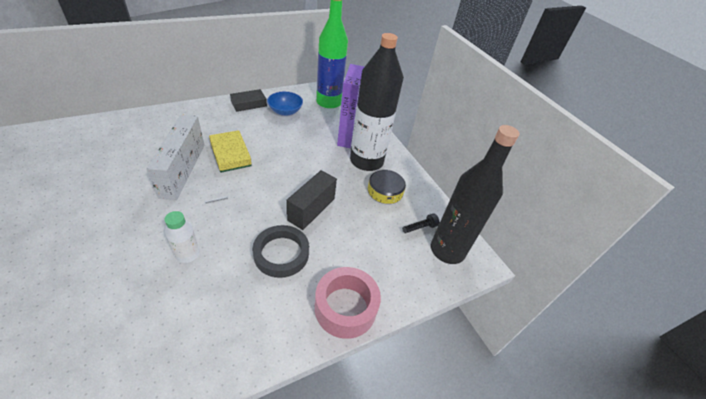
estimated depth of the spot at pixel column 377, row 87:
73.7 cm
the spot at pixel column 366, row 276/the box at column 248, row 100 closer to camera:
the spot at pixel column 366, row 276
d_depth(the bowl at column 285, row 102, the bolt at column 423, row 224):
27.2 cm
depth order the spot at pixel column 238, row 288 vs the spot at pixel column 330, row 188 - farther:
the spot at pixel column 330, row 188
